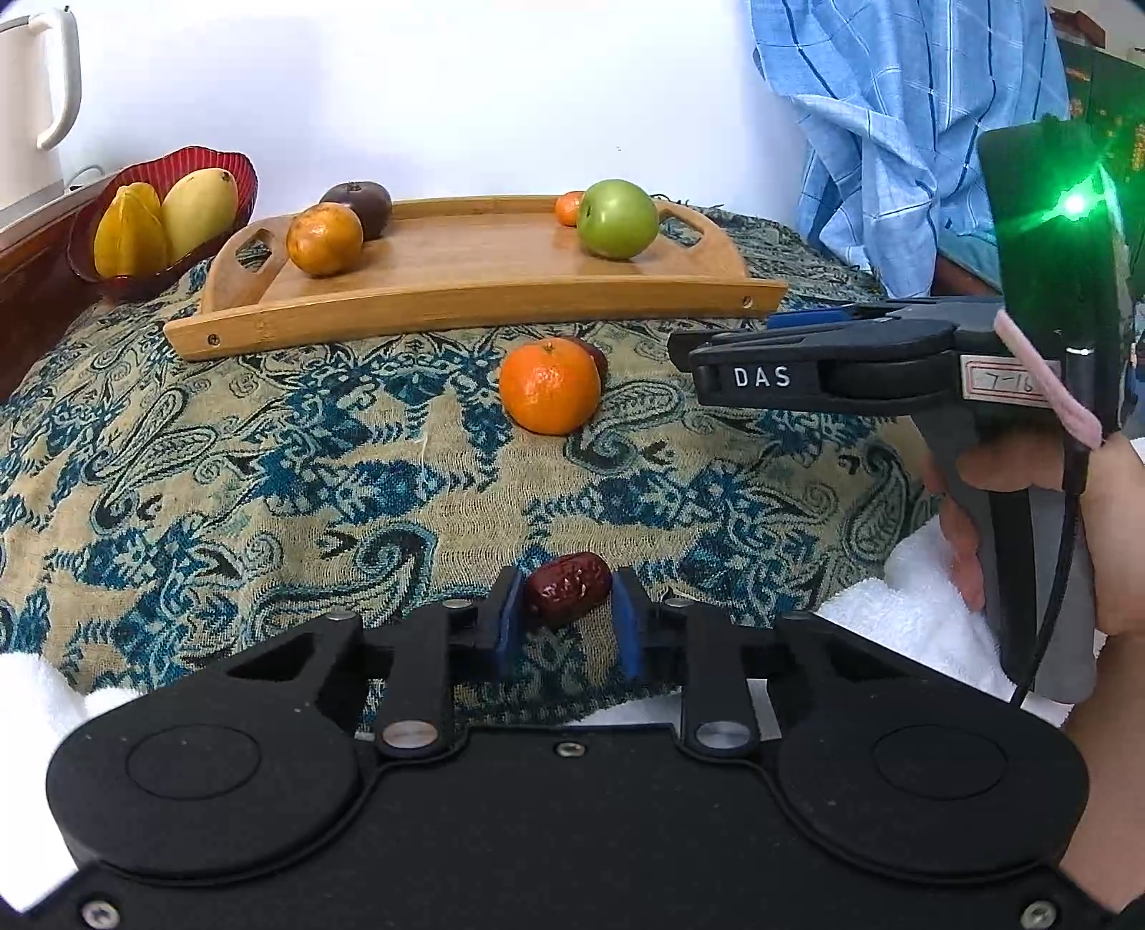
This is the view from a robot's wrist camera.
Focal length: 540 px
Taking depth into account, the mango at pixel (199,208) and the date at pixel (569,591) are 45.5 cm apart.
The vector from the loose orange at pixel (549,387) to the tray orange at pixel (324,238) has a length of 21.1 cm.
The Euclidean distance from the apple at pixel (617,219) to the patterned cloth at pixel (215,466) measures 28.9 cm.
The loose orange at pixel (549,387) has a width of 4.4 cm.
